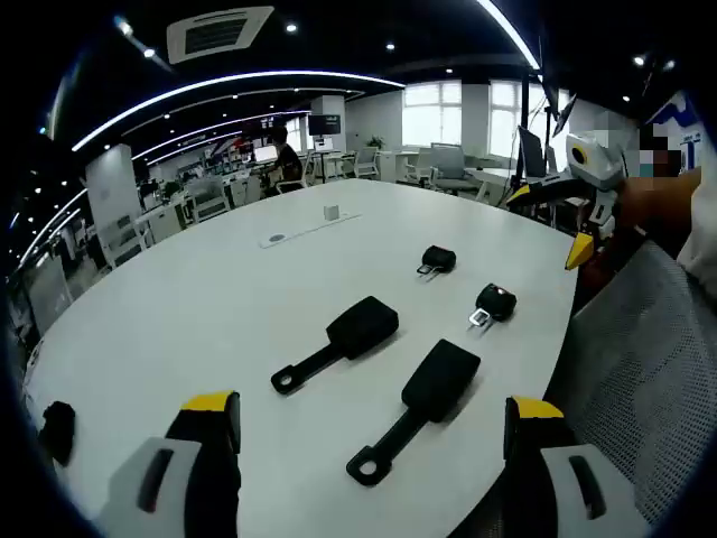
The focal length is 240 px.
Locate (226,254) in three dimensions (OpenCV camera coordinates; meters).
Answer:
(-0.344, -0.073, 0.486)

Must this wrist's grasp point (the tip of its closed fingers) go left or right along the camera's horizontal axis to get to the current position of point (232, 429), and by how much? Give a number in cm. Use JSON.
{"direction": "left", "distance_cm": 5.8}

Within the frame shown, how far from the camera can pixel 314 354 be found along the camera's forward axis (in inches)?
9.91

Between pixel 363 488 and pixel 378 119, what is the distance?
6.743 meters

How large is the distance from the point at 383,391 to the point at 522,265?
0.394 m

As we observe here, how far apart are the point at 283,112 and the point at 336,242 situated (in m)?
7.247

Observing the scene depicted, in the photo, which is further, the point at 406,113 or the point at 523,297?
the point at 406,113

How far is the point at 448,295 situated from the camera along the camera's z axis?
1.141 feet

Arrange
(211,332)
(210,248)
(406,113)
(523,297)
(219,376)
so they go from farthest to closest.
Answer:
(406,113) → (210,248) → (523,297) → (211,332) → (219,376)

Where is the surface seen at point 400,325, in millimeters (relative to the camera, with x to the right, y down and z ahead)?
(36, 50, 296)

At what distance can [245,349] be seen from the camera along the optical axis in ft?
0.847

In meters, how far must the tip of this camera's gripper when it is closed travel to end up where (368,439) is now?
0.096

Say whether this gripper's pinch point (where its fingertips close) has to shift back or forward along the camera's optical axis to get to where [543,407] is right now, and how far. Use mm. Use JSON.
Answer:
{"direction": "back", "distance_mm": 41}

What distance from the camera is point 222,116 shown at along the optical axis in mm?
4338

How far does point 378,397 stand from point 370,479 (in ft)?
0.276

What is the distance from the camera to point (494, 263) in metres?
0.426

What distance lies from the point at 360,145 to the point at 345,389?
23.009ft

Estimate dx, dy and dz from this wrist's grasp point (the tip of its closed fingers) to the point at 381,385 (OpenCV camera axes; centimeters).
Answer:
(0.6, 4.2, 11.0)

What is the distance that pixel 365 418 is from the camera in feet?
0.636

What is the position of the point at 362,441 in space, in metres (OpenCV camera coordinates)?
(-0.008, 0.135, 0.175)

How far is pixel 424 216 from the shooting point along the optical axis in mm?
665

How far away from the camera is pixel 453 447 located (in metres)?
0.164

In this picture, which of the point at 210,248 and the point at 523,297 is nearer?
the point at 523,297

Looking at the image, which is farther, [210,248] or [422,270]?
[210,248]

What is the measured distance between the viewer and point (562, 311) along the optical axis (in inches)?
11.87

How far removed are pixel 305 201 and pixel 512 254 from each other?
2.458 feet

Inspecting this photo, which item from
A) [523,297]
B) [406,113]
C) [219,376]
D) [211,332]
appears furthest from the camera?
[406,113]
